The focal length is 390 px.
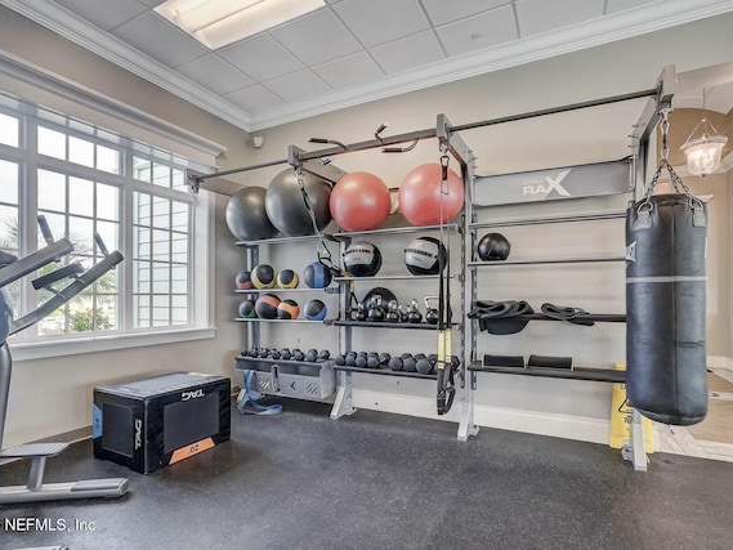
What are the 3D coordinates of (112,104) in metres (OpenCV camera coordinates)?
(-2.09, -1.40, 3.18)

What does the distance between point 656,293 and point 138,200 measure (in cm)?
411

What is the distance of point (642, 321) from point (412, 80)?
9.65ft

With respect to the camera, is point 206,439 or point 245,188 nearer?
point 206,439

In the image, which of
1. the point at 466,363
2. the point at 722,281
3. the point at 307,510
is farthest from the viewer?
the point at 722,281

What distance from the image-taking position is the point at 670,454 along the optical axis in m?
2.80

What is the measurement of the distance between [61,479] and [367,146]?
117 inches

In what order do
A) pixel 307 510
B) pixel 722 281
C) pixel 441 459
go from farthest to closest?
pixel 722 281
pixel 441 459
pixel 307 510

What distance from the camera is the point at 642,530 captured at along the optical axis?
190 centimetres

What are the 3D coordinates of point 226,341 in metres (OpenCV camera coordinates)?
(-1.59, 0.76, 4.36)

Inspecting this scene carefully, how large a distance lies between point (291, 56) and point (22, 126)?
2148 millimetres

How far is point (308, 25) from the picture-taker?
3.02 metres

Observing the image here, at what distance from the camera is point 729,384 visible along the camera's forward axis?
507cm

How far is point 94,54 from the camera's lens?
310 cm

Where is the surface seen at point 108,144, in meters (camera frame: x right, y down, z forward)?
(-2.30, -1.16, 3.44)

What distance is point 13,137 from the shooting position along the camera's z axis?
9.30 feet

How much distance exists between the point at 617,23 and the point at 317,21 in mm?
2282

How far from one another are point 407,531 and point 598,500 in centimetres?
113

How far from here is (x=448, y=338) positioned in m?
2.79

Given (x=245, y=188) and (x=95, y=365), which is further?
(x=245, y=188)

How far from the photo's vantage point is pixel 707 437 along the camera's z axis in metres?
3.14

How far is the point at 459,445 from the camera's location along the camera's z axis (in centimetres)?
296
